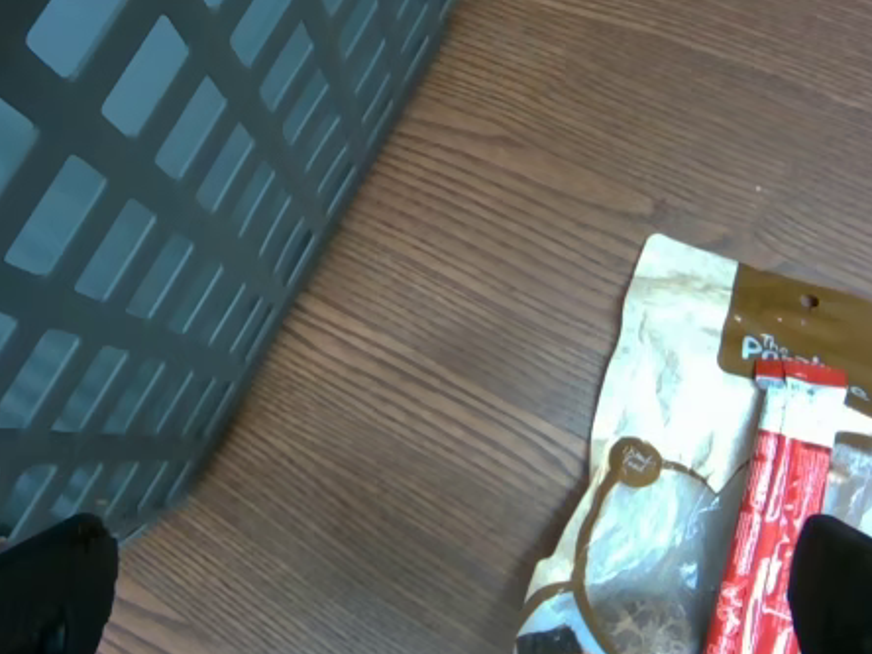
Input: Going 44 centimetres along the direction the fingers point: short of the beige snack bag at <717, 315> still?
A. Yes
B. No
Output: B. No
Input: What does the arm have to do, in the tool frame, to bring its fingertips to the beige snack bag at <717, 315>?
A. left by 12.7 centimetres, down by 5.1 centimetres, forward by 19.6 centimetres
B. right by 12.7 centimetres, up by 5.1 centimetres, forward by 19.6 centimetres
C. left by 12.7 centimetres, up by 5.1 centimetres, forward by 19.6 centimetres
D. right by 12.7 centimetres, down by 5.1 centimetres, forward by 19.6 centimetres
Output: D. right by 12.7 centimetres, down by 5.1 centimetres, forward by 19.6 centimetres
